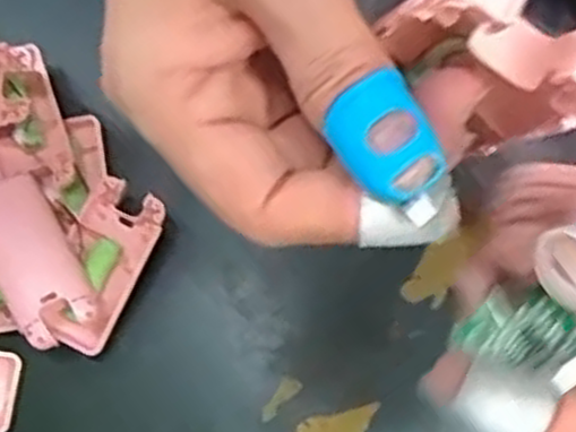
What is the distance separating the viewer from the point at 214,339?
0.50 meters

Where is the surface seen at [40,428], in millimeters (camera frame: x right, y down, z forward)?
(-139, 119, 488)

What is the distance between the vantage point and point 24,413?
0.49 metres

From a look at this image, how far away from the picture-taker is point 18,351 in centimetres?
49.4

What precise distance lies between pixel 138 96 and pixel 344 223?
5.2 cm

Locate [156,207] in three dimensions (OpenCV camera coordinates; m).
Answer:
(-0.073, -0.005, 0.488)

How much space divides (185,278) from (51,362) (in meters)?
0.09

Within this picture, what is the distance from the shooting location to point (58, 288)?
46.4cm

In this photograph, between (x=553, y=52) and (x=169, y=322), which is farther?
(x=169, y=322)

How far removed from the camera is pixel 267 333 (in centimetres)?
50.2

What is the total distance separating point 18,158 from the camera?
511mm

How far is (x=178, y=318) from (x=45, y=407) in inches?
3.48

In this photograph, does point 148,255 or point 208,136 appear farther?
point 148,255

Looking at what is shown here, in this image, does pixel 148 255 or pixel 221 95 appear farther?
pixel 148 255

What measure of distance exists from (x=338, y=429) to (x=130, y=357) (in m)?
0.12

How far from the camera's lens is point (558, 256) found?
0.566 feet

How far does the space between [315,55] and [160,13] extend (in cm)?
3.3

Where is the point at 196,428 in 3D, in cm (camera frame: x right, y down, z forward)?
(-5.2, 11.9, 48.6)

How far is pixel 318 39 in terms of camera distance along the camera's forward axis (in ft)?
0.58

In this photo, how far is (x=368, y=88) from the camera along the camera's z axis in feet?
0.60
